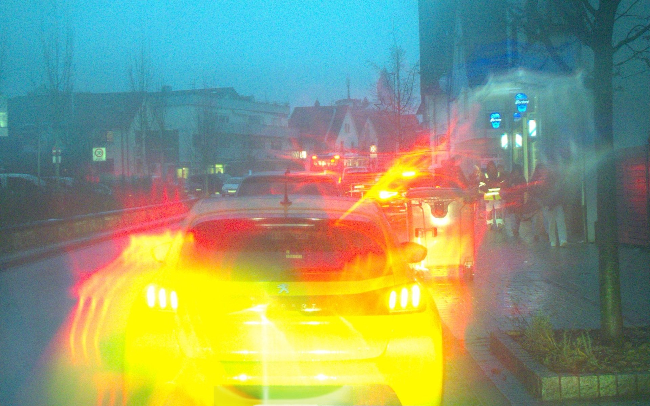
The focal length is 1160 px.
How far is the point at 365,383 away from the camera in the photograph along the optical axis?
18.4 ft

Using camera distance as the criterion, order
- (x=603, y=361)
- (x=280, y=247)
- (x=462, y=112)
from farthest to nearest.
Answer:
1. (x=462, y=112)
2. (x=603, y=361)
3. (x=280, y=247)

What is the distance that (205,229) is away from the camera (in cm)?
620

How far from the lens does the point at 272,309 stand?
5662mm

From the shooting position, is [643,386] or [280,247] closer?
[280,247]

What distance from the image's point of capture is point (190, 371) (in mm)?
5699

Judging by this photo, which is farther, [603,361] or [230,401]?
[603,361]

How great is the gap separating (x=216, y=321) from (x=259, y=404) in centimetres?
45

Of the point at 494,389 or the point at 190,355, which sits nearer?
the point at 190,355

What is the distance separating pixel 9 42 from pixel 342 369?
2005 centimetres

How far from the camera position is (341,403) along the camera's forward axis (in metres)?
5.64

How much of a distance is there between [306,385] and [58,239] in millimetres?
20273

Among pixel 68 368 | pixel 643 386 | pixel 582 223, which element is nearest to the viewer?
pixel 643 386

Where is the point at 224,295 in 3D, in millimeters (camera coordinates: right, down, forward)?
(-481, 473, 5692)

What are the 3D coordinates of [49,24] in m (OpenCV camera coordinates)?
(-7.15, -4.54, 30.39)

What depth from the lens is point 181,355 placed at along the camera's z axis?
5720 mm

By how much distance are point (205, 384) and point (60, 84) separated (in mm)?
25802

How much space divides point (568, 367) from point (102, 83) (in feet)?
215

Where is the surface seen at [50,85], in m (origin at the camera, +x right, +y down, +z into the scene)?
(-7.09, -2.94, 30.17)

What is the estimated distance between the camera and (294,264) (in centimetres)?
588

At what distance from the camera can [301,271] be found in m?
5.75

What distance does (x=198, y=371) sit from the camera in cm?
569

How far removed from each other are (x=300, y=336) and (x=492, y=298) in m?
8.87
